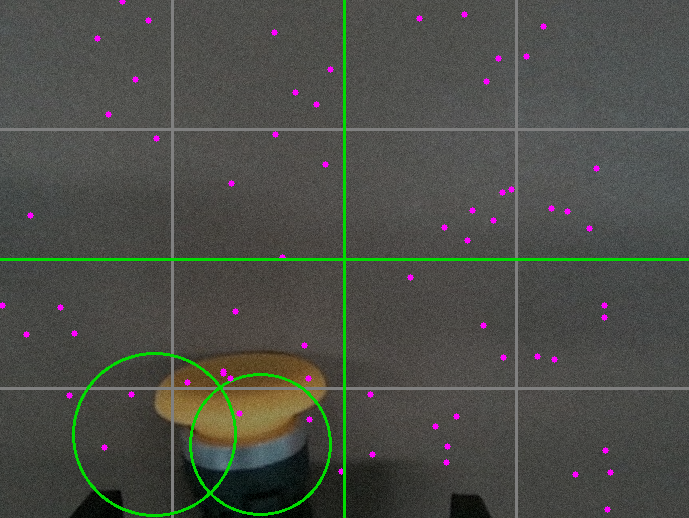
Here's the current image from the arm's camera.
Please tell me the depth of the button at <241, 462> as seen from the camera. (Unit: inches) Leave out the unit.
5.2
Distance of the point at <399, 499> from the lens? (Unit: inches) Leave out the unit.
6.4
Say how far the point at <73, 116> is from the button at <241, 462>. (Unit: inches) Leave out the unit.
3.5
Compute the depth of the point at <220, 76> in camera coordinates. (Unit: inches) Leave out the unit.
5.8
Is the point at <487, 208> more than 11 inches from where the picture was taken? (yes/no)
No
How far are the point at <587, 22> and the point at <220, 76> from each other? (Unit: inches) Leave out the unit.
3.5
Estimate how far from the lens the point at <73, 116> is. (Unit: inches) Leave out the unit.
5.8
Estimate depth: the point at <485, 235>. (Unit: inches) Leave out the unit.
6.2
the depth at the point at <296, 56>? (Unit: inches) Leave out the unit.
5.9
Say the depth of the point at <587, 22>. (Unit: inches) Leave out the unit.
6.0
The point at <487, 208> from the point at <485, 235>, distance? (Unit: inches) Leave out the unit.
0.3
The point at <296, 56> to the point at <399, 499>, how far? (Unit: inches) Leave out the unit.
4.5
